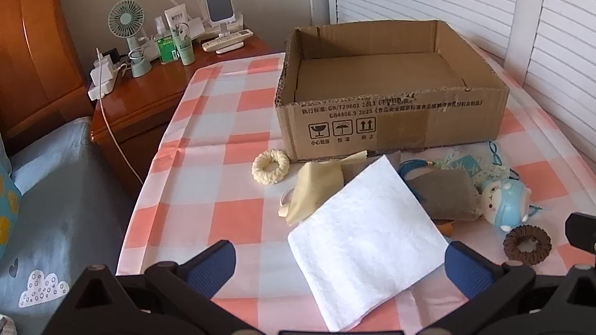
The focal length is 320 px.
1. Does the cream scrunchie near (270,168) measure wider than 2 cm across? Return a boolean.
True
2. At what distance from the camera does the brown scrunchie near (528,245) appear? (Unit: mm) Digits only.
261
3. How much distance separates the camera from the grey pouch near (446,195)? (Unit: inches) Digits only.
11.4
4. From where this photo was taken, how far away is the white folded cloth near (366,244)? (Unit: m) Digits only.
0.226
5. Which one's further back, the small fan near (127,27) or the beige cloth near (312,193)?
small fan
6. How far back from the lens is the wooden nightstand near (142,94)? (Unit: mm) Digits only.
641
